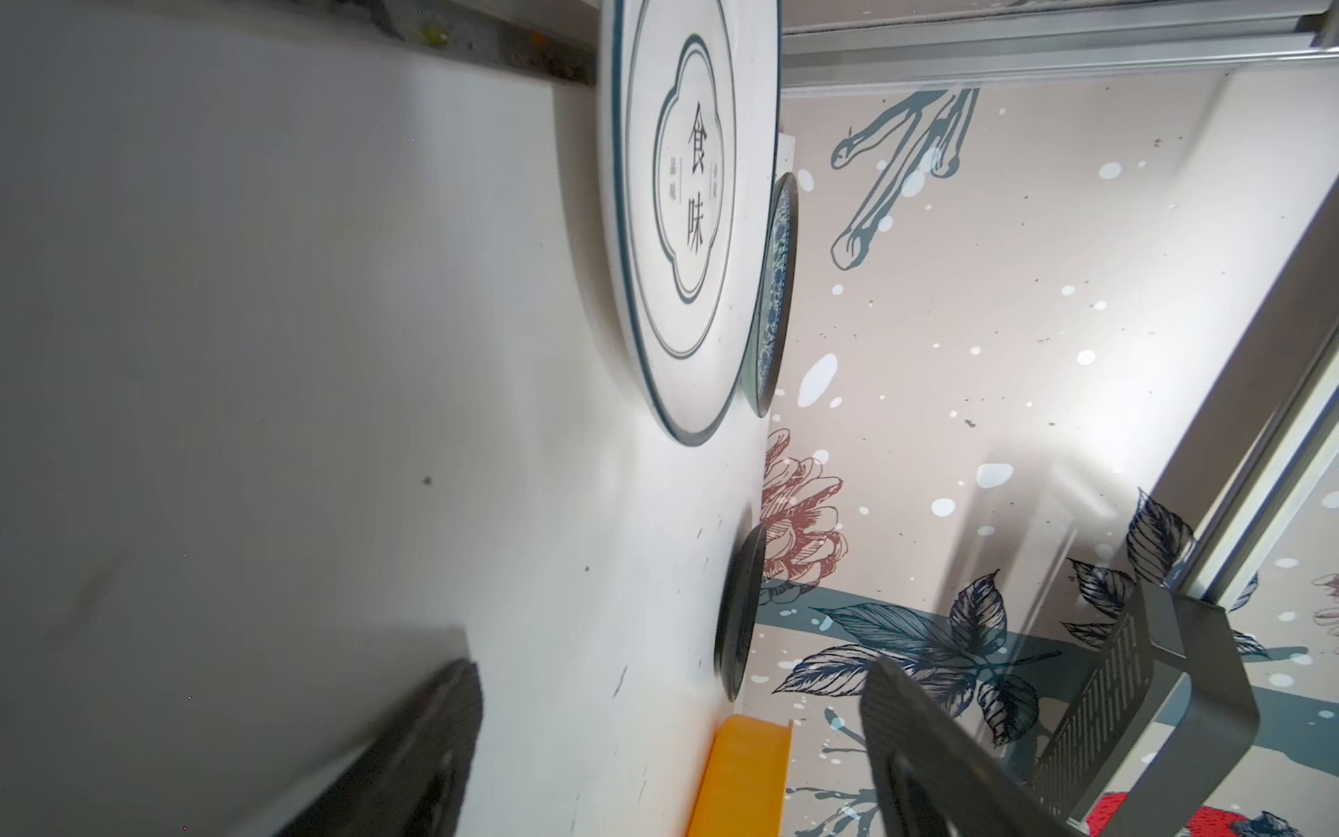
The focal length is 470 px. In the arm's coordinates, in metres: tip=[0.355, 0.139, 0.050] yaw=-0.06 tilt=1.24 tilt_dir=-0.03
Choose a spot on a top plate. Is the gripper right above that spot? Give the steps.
Top plate: pixel (690, 88)
Where the gripper would land: (509, 623)
Offset right in the image ~ 0.109 m
Offset up in the image ~ 0.110 m
Image right, in the arm's axes = (cos(yaw), sin(yaw)) = (cos(-0.06), sin(-0.06)) = (0.998, -0.060)
Image up, in the arm's axes = (-sin(yaw), cos(yaw)) = (0.060, 0.998)
Move = offset right * image right + offset up * image up = 0.109 * (0.998, -0.060) + 0.110 * (0.060, 0.998) = (0.115, 0.103) m
Target = tip + move = (0.355, 0.139) + (0.115, 0.103) = (0.470, 0.242) m
Distance to move = sqrt(0.115**2 + 0.103**2) = 0.154 m
Lined up (within 0.02 m)? 0.154 >= 0.02, so no
